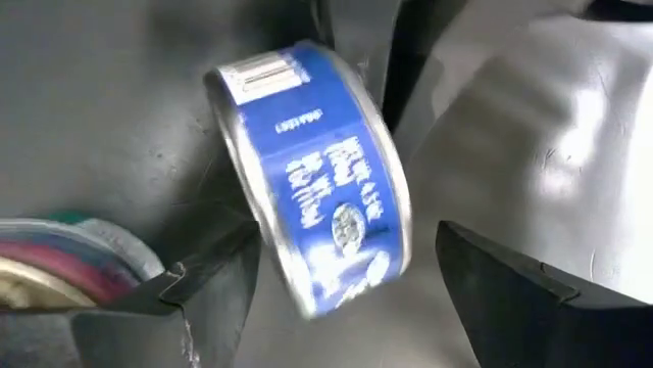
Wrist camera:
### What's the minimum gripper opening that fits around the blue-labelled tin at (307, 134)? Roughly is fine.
4 centimetres

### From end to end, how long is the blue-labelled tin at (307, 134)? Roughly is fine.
6 centimetres

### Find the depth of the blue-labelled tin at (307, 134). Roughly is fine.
7 centimetres

